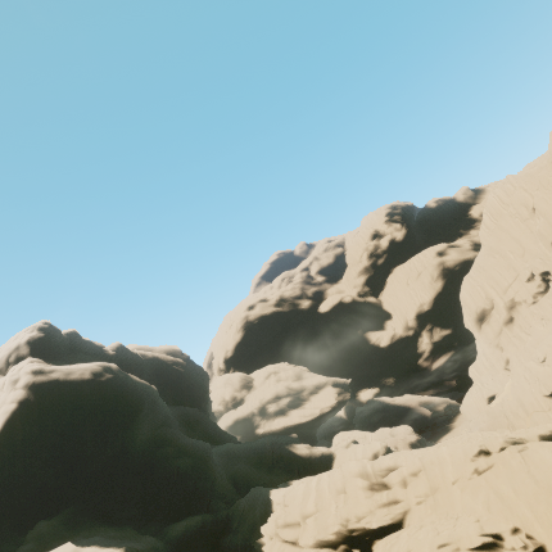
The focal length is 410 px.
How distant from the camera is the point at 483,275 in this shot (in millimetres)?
73888

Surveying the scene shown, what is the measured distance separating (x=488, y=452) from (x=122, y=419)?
30.0m

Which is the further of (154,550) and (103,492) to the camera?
(103,492)

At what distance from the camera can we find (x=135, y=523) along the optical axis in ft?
101

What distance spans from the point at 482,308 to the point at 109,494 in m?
66.8

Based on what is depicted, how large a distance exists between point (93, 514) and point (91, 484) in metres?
2.92

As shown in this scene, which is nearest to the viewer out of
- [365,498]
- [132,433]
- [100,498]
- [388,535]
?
[388,535]

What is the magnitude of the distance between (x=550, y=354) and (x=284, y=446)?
36084mm

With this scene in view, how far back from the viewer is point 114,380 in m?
40.8

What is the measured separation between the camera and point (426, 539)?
17.3 meters

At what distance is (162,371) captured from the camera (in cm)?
6282

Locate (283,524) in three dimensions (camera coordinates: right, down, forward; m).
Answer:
(0.39, 14.32, 23.68)

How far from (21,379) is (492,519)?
128ft

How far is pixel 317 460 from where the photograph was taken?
47051mm

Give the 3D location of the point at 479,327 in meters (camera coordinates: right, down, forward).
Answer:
(38.02, 9.80, 77.17)

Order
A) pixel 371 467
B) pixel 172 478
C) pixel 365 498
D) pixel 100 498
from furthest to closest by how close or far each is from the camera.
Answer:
pixel 172 478 → pixel 100 498 → pixel 371 467 → pixel 365 498

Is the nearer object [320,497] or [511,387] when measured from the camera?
[320,497]

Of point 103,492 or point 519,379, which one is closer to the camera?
point 103,492

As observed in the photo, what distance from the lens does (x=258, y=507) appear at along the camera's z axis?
29.0 metres

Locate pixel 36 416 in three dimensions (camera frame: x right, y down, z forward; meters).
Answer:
(-20.30, 11.93, 34.67)

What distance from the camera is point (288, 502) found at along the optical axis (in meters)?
25.0

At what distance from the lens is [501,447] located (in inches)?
787

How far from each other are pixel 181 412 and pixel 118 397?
621 inches
